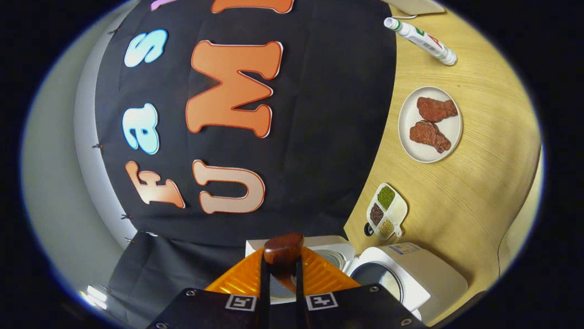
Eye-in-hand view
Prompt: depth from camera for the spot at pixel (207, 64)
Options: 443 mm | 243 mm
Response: 443 mm

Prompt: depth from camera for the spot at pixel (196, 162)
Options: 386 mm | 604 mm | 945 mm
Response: 604 mm

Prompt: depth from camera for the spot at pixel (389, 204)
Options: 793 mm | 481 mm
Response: 481 mm

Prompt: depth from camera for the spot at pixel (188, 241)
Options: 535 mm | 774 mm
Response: 774 mm

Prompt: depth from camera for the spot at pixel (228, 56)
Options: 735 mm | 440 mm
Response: 440 mm

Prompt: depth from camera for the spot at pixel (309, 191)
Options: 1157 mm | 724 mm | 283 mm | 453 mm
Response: 724 mm

